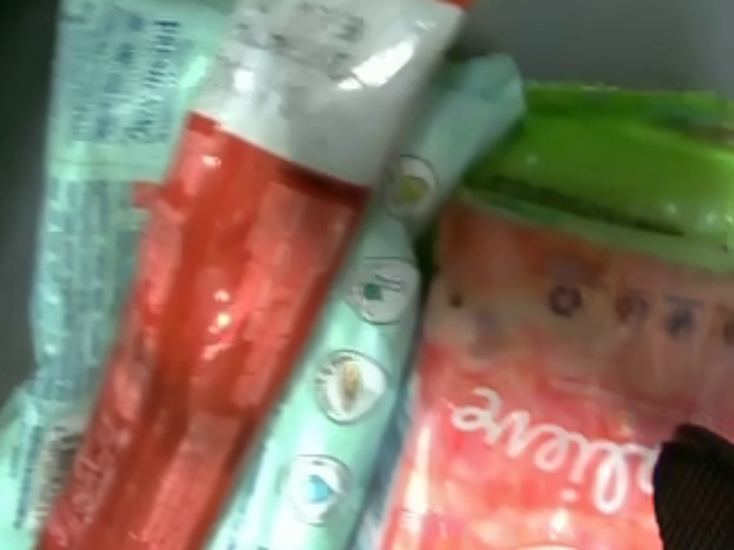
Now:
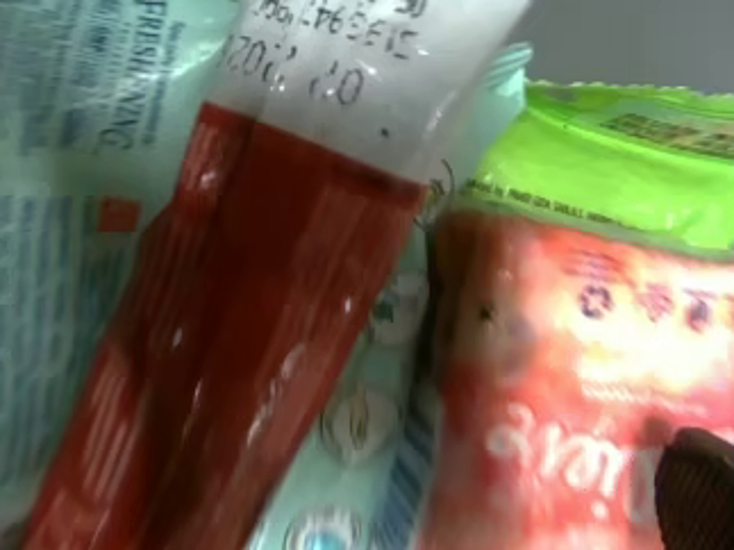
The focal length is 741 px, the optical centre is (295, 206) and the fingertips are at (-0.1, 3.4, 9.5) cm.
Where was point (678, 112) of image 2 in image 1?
[714, 116]
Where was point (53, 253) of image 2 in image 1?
[94, 223]
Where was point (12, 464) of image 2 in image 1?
[67, 385]
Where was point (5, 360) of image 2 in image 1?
[58, 303]
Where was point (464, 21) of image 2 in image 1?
[394, 45]
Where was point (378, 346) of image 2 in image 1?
[367, 321]
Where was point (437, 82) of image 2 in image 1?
[368, 98]
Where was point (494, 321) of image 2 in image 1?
[463, 310]
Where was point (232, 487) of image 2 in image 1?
[210, 425]
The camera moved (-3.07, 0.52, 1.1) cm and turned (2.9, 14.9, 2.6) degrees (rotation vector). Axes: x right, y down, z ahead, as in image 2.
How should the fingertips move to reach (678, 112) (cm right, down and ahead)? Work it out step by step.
Same point in image 1: (714, 116)
Lens distortion: small
Without the rotation = (714, 116) rotated by (-2.9, -14.9, -2.6) degrees = (483, 148)
Disparity in x = 483 − 678 = -195 px
Pixels from centre = 483 − 295 = 188 px
Depth = (focal length × move right − pixels from centre × move ahead) ÷ disparity = (741 × (-3.07) − 188 × 1.1) ÷ (-195) = (-2274.87 − 206.8) ÷ (-195) = -2481.67 ÷ (-195) = 12.7 cm
Right of the camera = (x − centre x) × depth ÷ focal length = (678 − 295) × 12.7 ÷ 741 = 6.6 cm
Down from the camera = (y − centre y) × depth ÷ focal length = (112 − 206) × 12.7 ÷ 741 = -1.6 cm
Offset = (right, down, depth) − fingertips = (6.6, -1.6, 12.7) − (-0.1, 3.4, 9.5) = (6.7, -5.0, 3.2) cm
Between the fingers? no
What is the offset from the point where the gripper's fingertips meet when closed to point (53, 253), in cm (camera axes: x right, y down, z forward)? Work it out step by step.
Same point in image 1: (94, 223)
Lens distortion: small
Without the rotation = (94, 223) rotated by (-2.9, -14.9, -2.6) degrees = (-133, 280)
Disparity in x = -133 − 53 = -186 px
Pixels from centre = -133 − 295 = -428 px
Depth = (focal length × move right − pixels from centre × move ahead) ÷ disparity = (741 × (-3.07) − (-428) × 1.1) ÷ (-186) = (-2274.87 − (-470.8)) ÷ (-186) = -1804.07 ÷ (-186) = 9.7 cm
Right of the camera = (x − centre x) × depth ÷ focal length = (53 − 295) × 9.7 ÷ 741 = -3.2 cm
Down from the camera = (y − centre y) × depth ÷ focal length = (253 − 206) × 9.7 ÷ 741 = 0.6 cm
Offset = (right, down, depth) − fingertips = (-3.2, 0.6, 9.7) − (-0.1, 3.4, 9.5) = (-3.1, -2.8, 0.2) cm
Between the fingers? no
